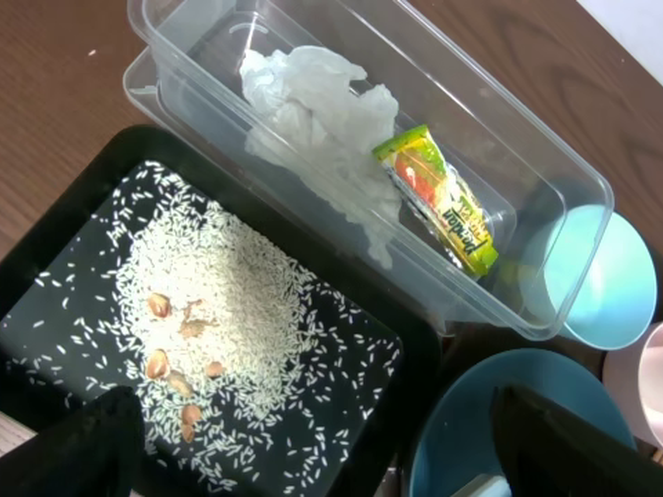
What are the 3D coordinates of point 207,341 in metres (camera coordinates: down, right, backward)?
(0.064, -0.086, -0.307)

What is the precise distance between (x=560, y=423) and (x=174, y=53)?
24.6cm

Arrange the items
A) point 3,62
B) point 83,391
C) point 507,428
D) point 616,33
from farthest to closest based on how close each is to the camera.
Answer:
point 616,33
point 3,62
point 83,391
point 507,428

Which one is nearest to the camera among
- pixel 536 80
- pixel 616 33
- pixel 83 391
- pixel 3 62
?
pixel 83 391

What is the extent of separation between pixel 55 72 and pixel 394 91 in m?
0.252

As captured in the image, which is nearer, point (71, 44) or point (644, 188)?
point (71, 44)

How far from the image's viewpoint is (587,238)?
325mm

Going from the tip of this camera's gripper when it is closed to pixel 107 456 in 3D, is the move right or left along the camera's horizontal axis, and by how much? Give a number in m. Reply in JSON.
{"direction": "left", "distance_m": 0.035}

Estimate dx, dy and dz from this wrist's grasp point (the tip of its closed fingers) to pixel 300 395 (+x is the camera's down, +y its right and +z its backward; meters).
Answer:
(0.073, -0.018, -0.230)

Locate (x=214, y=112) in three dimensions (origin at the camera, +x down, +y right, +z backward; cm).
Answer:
(-8.4, -7.2, -27.4)

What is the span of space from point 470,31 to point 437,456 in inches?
15.44

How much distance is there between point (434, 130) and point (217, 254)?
0.202 metres

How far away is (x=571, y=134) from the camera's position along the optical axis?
0.467 m

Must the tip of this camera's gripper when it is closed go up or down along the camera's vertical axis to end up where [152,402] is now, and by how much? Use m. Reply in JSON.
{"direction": "down", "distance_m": 0.068}

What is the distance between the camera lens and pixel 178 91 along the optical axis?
11.35 inches

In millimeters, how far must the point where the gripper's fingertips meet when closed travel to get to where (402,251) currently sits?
199

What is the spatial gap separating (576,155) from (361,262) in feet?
0.550

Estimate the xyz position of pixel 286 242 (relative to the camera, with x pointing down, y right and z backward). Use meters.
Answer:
(-0.005, -0.034, -0.338)

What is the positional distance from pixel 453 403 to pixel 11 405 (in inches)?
11.26

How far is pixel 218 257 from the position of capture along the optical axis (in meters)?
0.321

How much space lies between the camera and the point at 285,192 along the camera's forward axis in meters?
0.313

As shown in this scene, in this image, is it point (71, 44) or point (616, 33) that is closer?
point (71, 44)

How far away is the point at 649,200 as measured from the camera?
48.6 cm

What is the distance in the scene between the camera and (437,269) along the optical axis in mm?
277

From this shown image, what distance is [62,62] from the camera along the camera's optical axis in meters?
0.312

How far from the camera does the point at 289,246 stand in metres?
0.339

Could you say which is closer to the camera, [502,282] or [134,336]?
[134,336]
